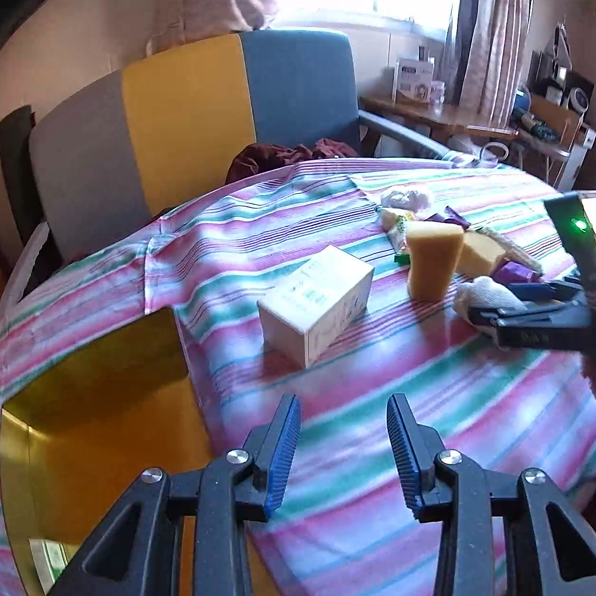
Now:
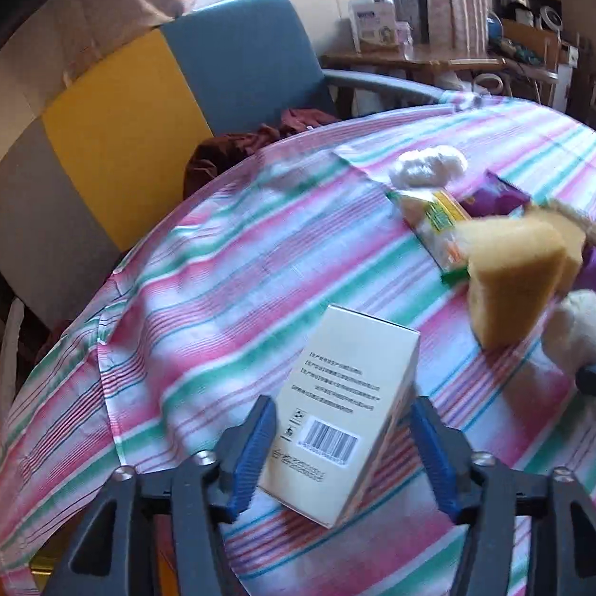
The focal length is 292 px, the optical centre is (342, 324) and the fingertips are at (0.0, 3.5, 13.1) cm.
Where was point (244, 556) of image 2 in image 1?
[225, 384]
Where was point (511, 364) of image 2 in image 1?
[429, 311]
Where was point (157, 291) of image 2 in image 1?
[209, 228]
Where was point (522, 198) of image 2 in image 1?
[464, 223]
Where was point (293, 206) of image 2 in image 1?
[312, 203]
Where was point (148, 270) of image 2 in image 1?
[202, 216]
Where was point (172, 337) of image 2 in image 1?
[216, 254]
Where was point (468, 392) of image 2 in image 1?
[396, 317]
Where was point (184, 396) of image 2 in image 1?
[216, 285]
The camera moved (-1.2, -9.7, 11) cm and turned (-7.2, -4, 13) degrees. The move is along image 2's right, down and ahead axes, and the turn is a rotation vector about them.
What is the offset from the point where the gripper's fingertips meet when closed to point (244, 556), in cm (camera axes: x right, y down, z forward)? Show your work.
In image 1: (225, 384)
Lens distortion: too large to triangulate
Depth by eye: about 12.5 cm
Right of the camera: about -5.8 cm
Down from the camera: about 13.8 cm
Offset = (right, down, depth) - fingertips = (-5.8, 13.8, 12.5) - (0.0, 3.5, 13.1) = (-5.8, 10.3, -0.6) cm
Between the fingers? no
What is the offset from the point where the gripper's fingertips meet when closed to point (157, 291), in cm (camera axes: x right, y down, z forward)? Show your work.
In image 1: (209, 228)
Lens distortion: too large to triangulate
Depth by eye: about 22.4 cm
Right of the camera: about -16.7 cm
Down from the camera: about -2.9 cm
Offset = (right, down, depth) - fingertips = (-16.7, -2.9, 22.4) - (0.0, 3.5, 13.1) = (-16.7, -6.4, 9.3) cm
Between the fingers? no
